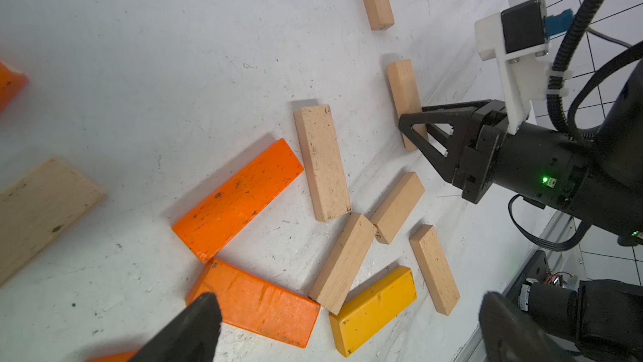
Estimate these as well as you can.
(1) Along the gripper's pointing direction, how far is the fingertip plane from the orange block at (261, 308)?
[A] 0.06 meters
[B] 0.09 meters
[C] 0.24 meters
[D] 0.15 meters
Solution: A
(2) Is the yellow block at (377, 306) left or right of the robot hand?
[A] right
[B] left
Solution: A
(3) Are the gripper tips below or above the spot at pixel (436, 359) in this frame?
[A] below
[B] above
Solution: B
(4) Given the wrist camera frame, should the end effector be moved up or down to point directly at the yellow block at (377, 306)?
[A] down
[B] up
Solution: A
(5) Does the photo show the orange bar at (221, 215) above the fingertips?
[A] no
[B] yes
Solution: B
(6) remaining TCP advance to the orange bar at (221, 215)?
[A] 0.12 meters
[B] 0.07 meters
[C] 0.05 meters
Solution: B
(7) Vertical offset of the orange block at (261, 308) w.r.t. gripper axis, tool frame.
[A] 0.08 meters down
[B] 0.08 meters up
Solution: A
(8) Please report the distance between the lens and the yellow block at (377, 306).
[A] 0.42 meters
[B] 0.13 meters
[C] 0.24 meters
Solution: C
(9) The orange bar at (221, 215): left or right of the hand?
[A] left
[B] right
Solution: A
